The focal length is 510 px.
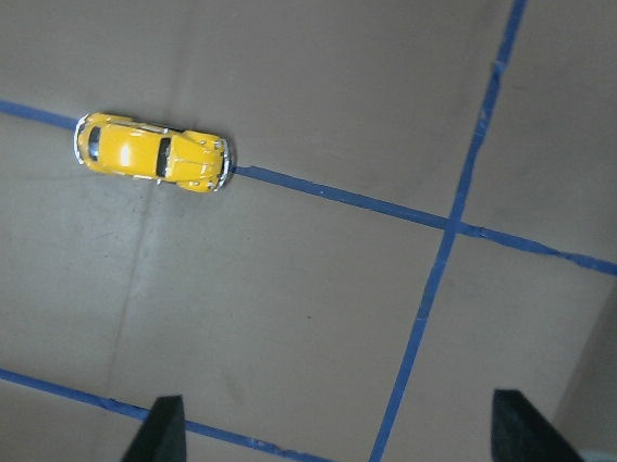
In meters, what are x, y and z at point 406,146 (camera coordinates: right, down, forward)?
(0.080, -0.070, 0.415)

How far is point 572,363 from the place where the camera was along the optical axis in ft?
1.458

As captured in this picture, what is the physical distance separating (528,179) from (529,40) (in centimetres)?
11.0

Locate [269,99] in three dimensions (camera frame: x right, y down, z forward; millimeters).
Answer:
(-32, -108, 412)

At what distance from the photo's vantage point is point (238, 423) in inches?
18.20

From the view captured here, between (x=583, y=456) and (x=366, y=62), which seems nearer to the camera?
(x=366, y=62)

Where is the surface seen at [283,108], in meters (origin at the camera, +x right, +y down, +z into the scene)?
(-0.021, -0.101, 0.413)

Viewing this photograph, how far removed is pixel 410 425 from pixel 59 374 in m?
0.322

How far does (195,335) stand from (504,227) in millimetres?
281

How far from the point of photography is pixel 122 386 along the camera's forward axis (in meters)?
0.459

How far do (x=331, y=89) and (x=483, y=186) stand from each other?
0.486 ft

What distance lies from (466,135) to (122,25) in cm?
29.3

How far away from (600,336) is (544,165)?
15.7cm

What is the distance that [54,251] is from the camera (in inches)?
17.26

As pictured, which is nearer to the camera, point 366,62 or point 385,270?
point 366,62

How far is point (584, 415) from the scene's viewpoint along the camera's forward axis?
0.452 m

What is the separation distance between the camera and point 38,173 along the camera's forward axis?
0.427 meters

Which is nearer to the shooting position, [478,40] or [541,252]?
[478,40]

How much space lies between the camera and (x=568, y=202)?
42.0cm

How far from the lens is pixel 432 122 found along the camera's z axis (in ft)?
1.349

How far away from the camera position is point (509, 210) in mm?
422
